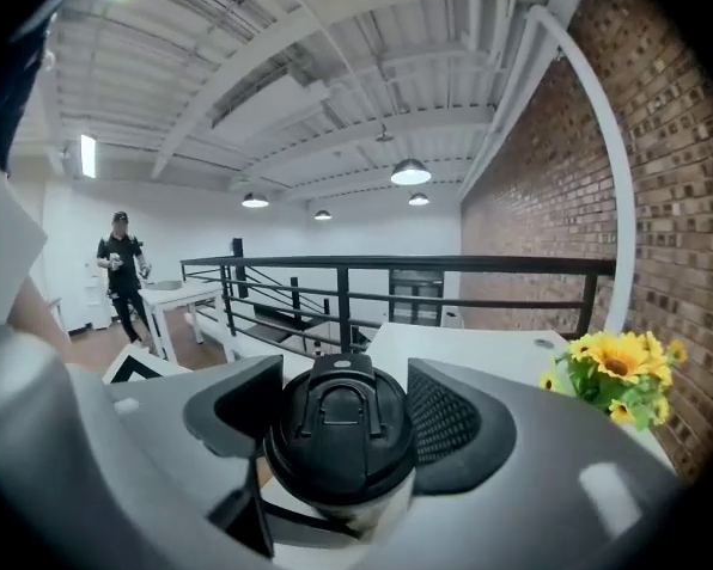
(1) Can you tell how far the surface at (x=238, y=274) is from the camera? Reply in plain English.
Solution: From the viewpoint of this photo, the surface at (x=238, y=274) is 2.89m away.
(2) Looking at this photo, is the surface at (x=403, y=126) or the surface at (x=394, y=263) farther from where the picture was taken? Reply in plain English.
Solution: Of the surface at (x=403, y=126) and the surface at (x=394, y=263), the one sitting further away is the surface at (x=403, y=126).
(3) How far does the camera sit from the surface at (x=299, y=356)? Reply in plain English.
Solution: The depth at the surface at (x=299, y=356) is 1.42m.
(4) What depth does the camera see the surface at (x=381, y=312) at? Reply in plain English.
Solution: The surface at (x=381, y=312) has a depth from the camera of 5.39m.
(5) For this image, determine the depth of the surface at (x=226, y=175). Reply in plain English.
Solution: From where the picture was taken, the surface at (x=226, y=175) is about 3.19m away.
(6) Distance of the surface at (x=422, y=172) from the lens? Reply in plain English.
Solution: The z-distance from the camera to the surface at (x=422, y=172) is 1.78m.
